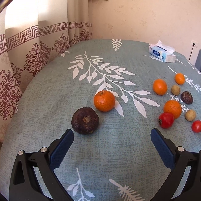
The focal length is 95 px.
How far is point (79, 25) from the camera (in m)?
0.556
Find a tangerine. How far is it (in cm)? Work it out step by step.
Location: (104, 101)
Opposite edges: (99, 91), (110, 110)
Apparent size = √((110 − 99)² + (110 − 91)²) = 22 px
Real size ≈ 3.7 cm
Depth = focal length × real size / apparent size = 95 × 3.7 / 22 = 16.0 cm
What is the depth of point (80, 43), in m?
0.469
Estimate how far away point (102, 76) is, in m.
0.252
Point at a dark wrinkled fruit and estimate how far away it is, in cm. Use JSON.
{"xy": [85, 120], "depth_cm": 12.9}
